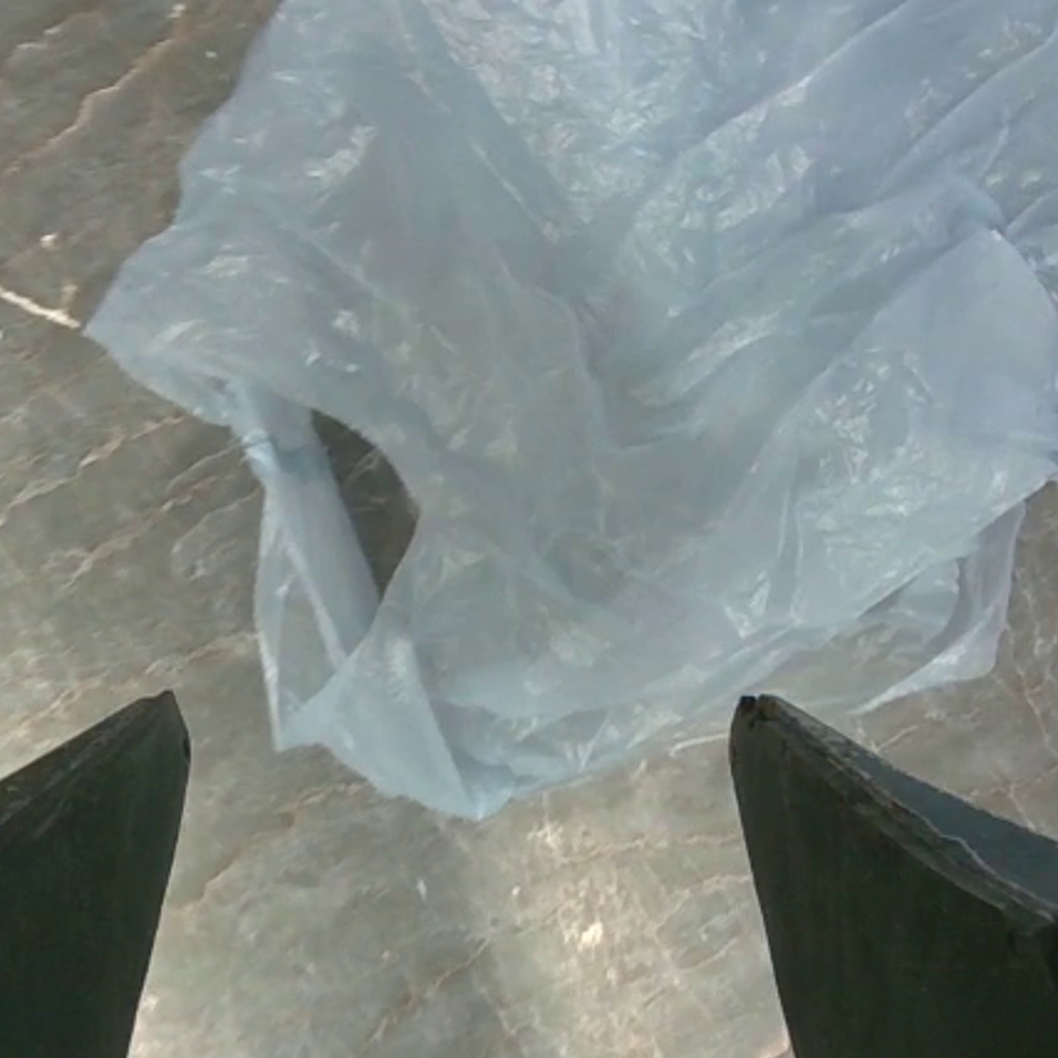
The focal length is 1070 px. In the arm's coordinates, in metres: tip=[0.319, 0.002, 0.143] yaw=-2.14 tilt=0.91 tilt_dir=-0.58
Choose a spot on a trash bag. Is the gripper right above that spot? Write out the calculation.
Trash bag: at (739, 278)
Going straight down, the gripper lands at: (454, 689)
Gap right in the picture: about 0.051 m
Gap up in the picture: about 0.075 m
Picture right, in the arm's axes = (cos(yaw), sin(yaw)) = (cos(-2.14), sin(-2.14)) = (-0.539, -0.842)
Picture up, in the arm's axes = (-sin(yaw), cos(yaw)) = (0.842, -0.539)
Move = gap right * picture right + gap up * picture up = 0.051 * (-0.539, -0.842) + 0.075 * (0.842, -0.539) = (0.036, -0.083) m
Target = tip + move = (0.319, 0.002) + (0.036, -0.083) = (0.355, -0.081) m
Distance to move = sqrt(0.036^2 + (-0.083)^2) = 0.090 m
Lined up (within 0.02 m)? 0.090 >= 0.02, so no
